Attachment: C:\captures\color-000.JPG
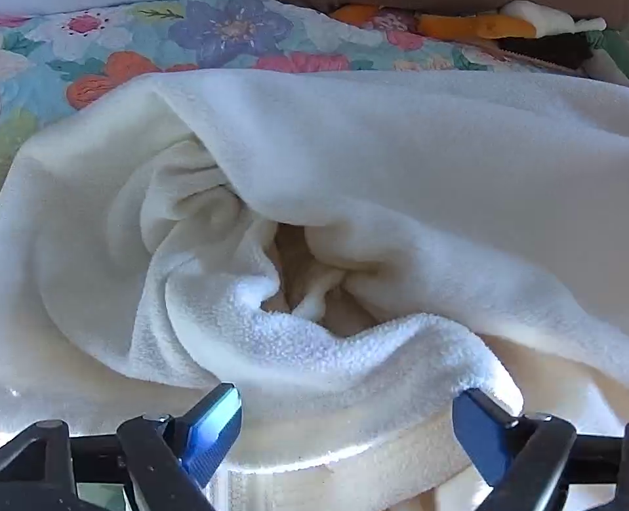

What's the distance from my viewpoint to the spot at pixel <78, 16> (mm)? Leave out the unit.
496
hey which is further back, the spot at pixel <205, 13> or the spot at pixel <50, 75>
spot at pixel <205, 13>
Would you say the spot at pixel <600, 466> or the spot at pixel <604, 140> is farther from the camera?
spot at pixel <604, 140>
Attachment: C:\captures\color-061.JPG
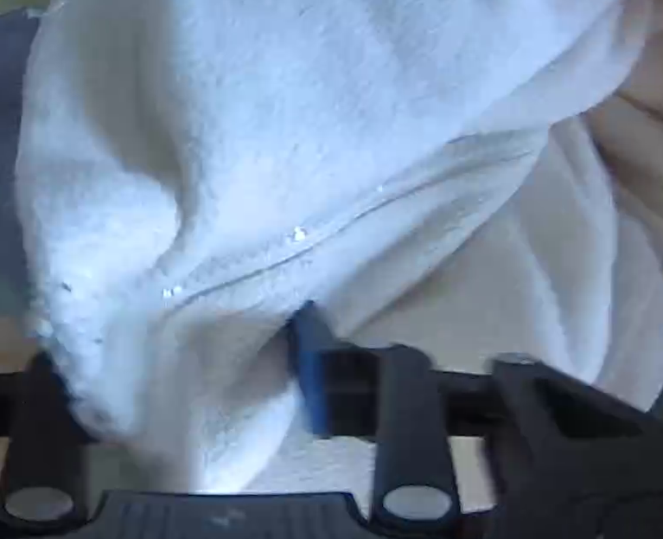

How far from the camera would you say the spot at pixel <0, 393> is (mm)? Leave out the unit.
85
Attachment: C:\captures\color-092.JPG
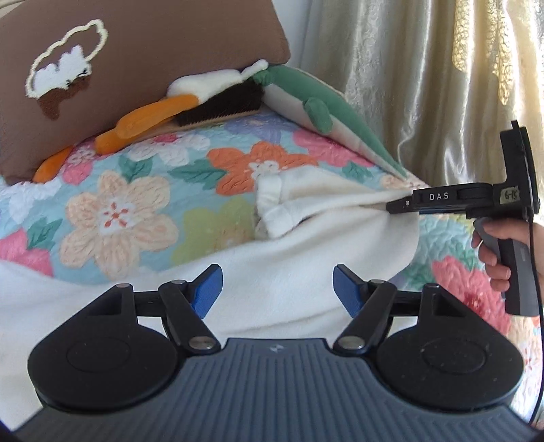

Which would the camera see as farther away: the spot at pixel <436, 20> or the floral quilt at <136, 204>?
spot at pixel <436, 20>
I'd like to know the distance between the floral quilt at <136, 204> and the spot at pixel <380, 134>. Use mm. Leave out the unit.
722
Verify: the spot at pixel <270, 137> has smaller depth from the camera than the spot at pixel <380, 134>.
Yes
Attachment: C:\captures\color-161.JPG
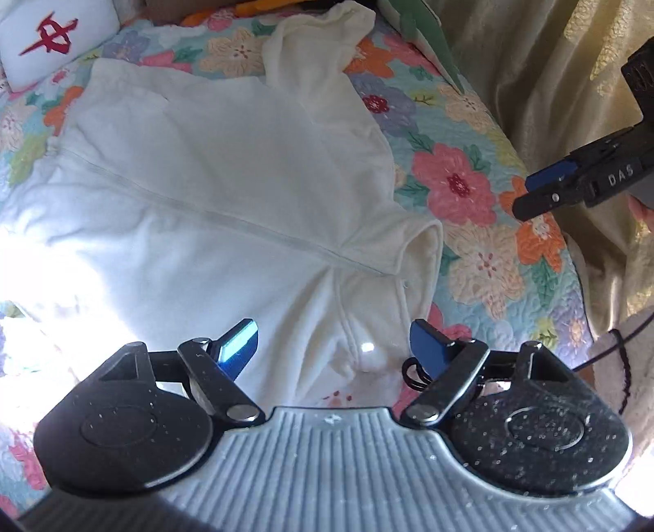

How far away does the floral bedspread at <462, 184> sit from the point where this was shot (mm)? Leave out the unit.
481
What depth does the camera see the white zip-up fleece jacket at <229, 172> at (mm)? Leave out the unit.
386
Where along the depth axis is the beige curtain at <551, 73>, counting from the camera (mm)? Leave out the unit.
508
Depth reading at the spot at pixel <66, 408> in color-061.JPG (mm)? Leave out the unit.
78
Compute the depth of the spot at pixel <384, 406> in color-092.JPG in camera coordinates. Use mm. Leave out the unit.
37
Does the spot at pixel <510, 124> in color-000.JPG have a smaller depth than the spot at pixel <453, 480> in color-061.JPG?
No
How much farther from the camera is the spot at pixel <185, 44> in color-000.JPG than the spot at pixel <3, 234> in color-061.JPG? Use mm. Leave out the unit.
327
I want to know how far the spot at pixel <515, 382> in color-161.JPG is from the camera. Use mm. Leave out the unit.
66
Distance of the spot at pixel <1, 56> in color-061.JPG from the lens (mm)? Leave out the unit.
191
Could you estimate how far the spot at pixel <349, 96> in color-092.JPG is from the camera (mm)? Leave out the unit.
755
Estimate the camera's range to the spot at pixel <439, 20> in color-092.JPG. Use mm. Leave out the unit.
415
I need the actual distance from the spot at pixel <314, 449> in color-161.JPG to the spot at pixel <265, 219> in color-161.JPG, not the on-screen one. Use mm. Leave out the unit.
341
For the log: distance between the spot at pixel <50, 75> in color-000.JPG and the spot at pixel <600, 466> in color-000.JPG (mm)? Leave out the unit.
522
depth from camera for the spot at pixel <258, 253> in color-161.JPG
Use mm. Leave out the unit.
356
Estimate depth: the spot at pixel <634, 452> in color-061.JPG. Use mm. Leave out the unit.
72
